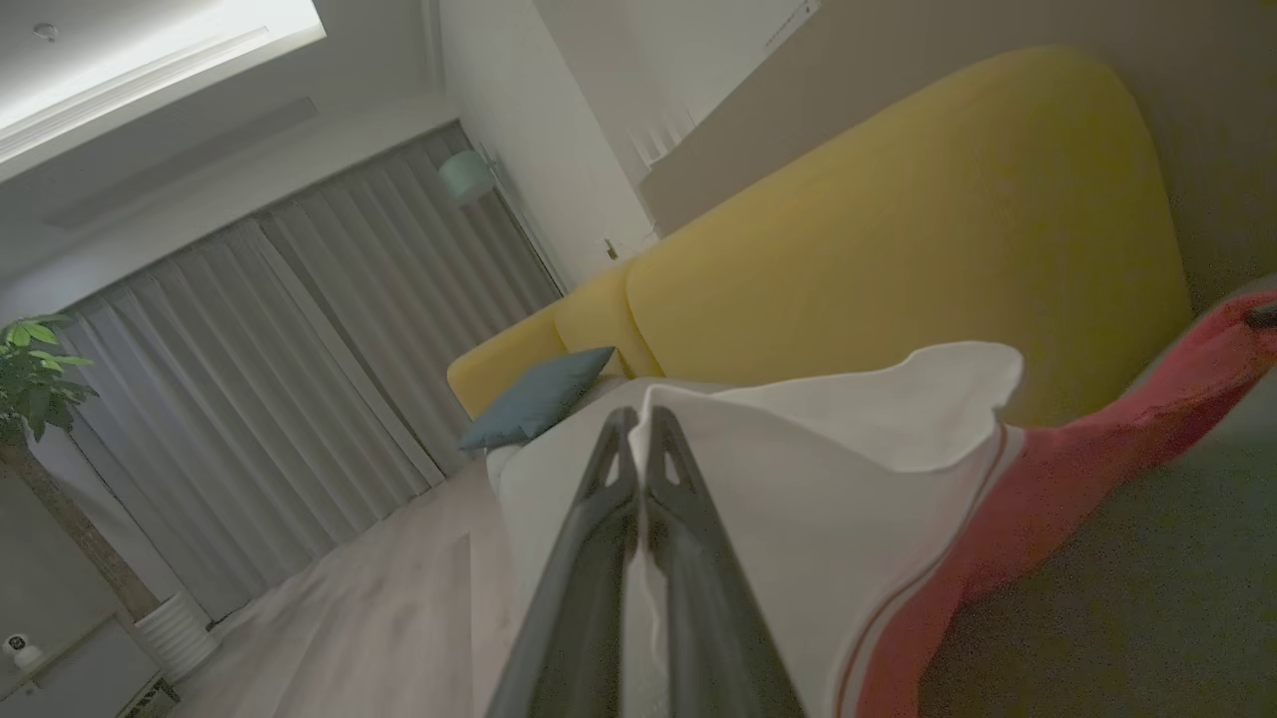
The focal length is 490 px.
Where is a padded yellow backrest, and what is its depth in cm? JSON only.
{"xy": [969, 222], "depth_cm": 48.5}
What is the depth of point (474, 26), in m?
2.149
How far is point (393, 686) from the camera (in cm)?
130.0
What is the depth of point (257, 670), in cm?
190.3
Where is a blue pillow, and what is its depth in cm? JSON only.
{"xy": [534, 405], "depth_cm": 153.3}
